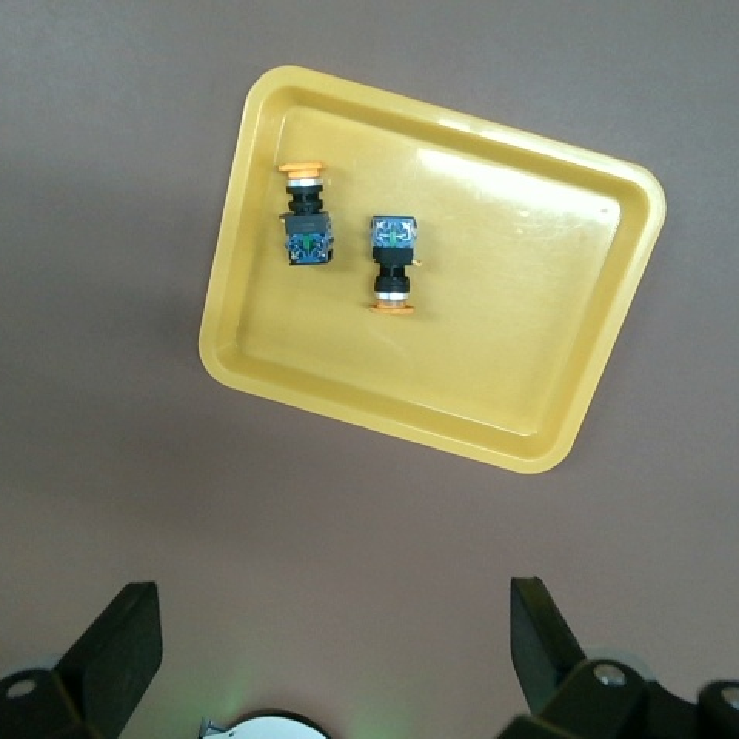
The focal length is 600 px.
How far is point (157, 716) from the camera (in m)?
0.665
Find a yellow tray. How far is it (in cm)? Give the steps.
Location: (541, 227)
Opposite edges: (224, 215), (617, 330)
Apparent span = sqrt((617 - 224)^2 + (330 - 215)^2) = 409 px
Actual span: about 32.9 cm
Distance = focal length * actual span / apparent span = 600 * 32.9 / 409 = 48.3 cm
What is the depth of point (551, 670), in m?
0.114
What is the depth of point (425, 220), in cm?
49.2
